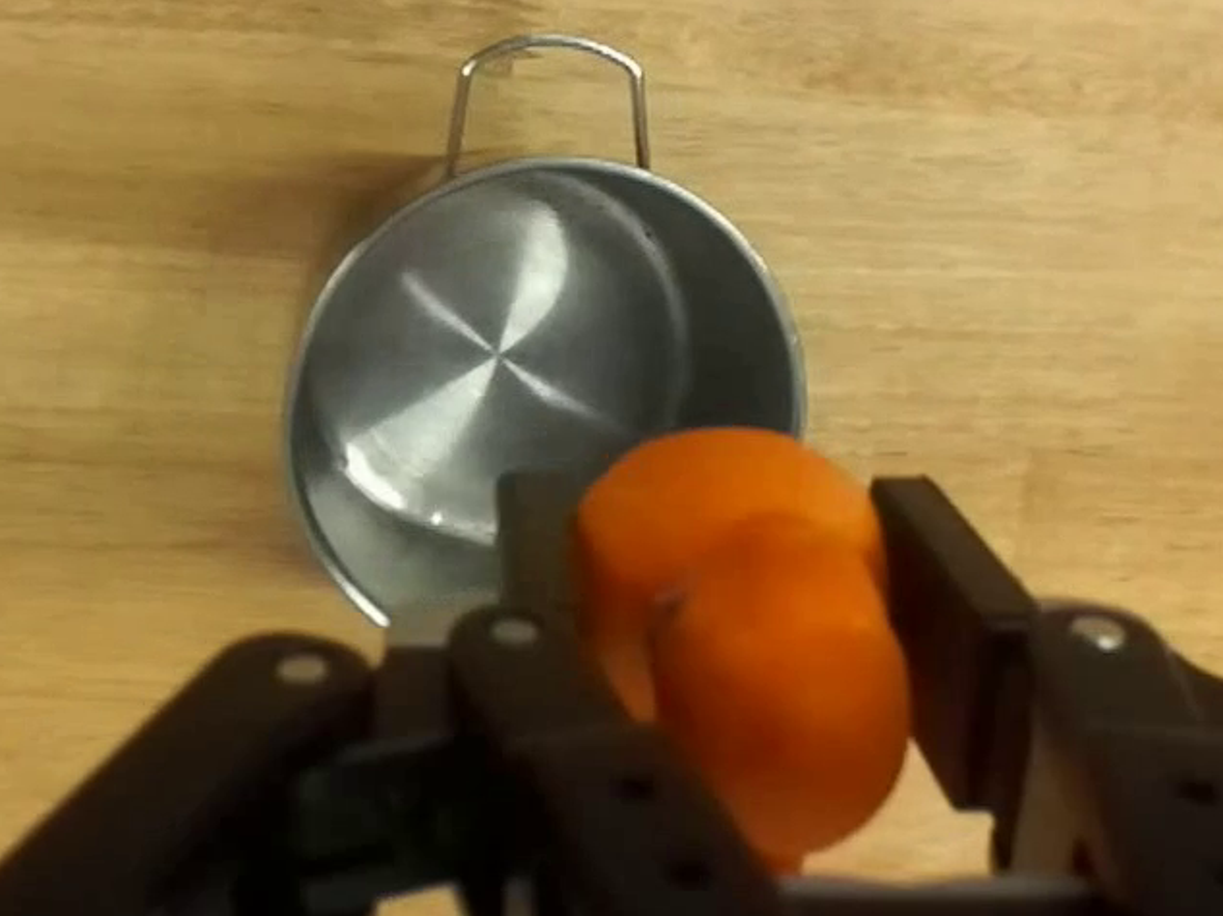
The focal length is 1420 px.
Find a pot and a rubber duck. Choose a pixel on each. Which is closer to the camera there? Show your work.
Pot: pixel (474, 298), depth ~ 29.5 cm
Rubber duck: pixel (764, 644), depth ~ 13.9 cm
Comparison: 13.9 < 29.5
Closer: rubber duck
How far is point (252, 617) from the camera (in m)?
0.326
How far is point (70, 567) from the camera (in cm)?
31.8
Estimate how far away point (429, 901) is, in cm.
35.5
